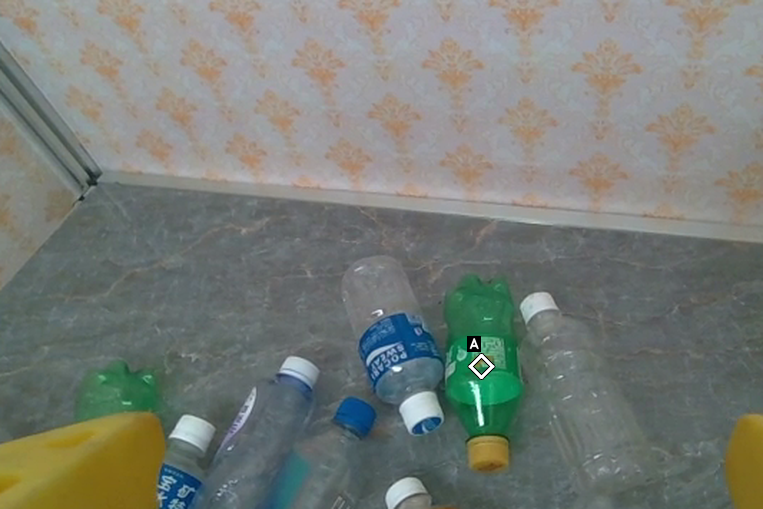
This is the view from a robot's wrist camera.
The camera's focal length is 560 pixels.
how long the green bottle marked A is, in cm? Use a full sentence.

The longest side of the green bottle marked A is approximately 16cm.

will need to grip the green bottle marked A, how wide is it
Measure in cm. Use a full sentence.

The width of the green bottle marked A is 6cm.

